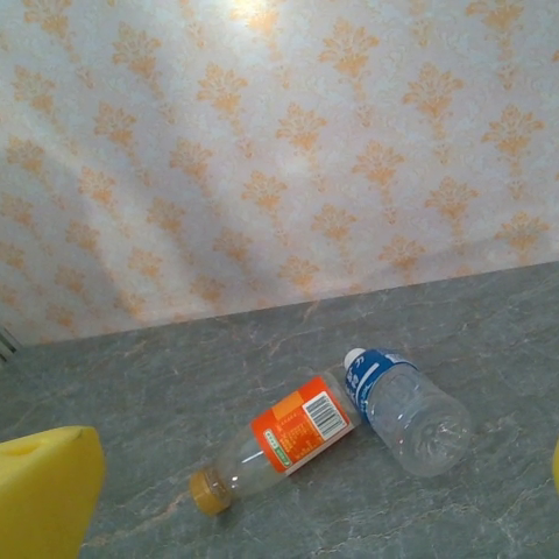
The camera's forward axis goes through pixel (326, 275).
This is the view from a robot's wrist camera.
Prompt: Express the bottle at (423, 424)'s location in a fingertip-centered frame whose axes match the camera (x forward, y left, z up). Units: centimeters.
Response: (24.1, -7.1, -7.4)

